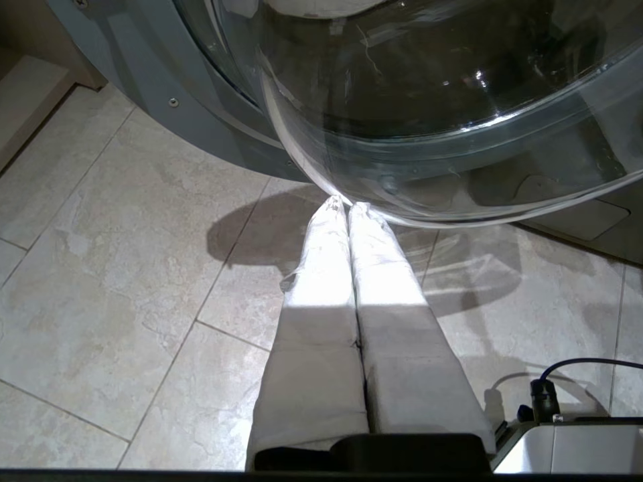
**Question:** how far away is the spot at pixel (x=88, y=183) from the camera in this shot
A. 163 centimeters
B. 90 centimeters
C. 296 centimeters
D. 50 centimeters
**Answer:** B.

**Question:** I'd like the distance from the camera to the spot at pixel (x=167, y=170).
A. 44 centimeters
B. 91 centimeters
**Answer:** B.

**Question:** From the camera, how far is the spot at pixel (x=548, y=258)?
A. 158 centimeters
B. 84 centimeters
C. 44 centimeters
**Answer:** B.

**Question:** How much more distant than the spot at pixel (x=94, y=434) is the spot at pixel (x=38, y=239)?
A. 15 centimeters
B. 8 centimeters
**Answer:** A.

